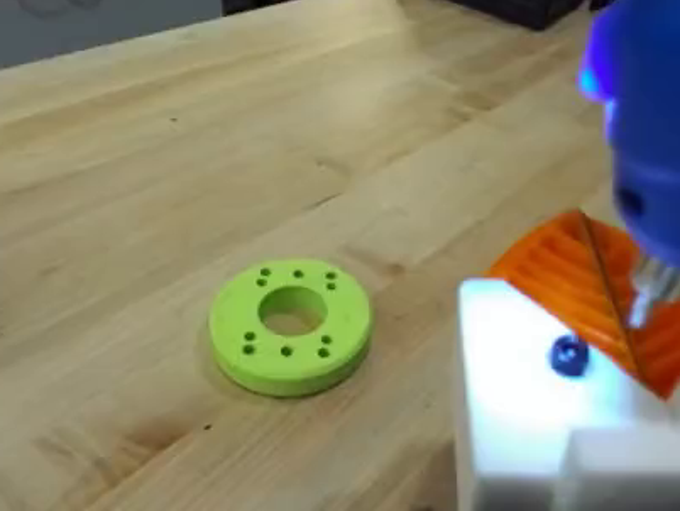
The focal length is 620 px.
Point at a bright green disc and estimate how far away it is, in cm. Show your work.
Location: (279, 364)
Opposite edges: (210, 328), (371, 328)
Apparent span = 371 - 210 = 161 px
Real span ≈ 8.5 cm
Distance = focal length * real span / apparent span = 620 * 8.5 / 161 = 32.7 cm
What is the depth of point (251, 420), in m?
0.308
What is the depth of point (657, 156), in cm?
12.0
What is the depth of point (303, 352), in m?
0.321
